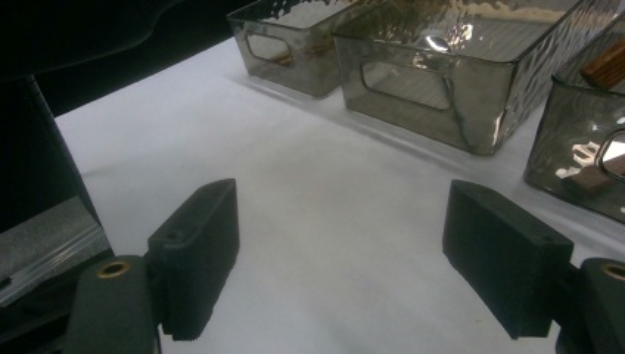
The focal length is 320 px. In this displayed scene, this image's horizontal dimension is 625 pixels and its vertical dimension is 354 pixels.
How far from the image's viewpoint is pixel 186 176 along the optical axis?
30.1cm

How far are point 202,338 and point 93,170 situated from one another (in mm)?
250

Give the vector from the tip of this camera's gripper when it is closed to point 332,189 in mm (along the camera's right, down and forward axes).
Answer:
(7, 3, 139)

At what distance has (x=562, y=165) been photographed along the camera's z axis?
0.191 metres

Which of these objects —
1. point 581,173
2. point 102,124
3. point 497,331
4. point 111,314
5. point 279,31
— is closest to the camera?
point 111,314

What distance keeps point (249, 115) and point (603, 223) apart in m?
0.310

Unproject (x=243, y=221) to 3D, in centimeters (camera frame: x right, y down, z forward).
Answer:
(-5.2, 3.4, 24.6)

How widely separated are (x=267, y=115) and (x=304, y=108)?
4.1 cm

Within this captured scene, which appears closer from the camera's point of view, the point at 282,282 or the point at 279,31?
the point at 282,282

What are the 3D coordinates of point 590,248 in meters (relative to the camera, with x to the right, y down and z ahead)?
(0.156, 0.040, 0.178)

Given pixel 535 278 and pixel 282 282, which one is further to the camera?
pixel 282 282

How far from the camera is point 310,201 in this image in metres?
0.248

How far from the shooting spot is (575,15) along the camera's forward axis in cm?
22.7

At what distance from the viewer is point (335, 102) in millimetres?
342

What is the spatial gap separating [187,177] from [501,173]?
262 millimetres

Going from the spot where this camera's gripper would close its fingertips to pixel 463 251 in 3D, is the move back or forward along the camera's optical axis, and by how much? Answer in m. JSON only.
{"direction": "back", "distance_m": 0.022}

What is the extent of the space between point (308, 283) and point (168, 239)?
14.4cm

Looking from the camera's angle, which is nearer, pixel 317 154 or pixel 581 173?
pixel 581 173

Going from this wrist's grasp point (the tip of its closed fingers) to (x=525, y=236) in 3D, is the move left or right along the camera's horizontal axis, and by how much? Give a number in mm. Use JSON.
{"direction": "right", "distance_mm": 37}

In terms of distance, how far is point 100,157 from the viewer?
0.357m

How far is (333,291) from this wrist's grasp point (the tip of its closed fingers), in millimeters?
100

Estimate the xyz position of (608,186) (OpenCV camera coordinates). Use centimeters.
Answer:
(16.5, 0.5, 17.7)

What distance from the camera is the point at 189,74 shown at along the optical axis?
18.82 inches

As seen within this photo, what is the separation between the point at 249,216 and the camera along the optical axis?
25.0 cm

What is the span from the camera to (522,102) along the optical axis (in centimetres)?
23.2

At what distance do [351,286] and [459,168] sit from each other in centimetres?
12.3

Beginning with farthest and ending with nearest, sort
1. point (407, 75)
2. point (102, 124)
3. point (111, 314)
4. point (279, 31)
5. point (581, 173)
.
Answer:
point (102, 124)
point (279, 31)
point (407, 75)
point (581, 173)
point (111, 314)
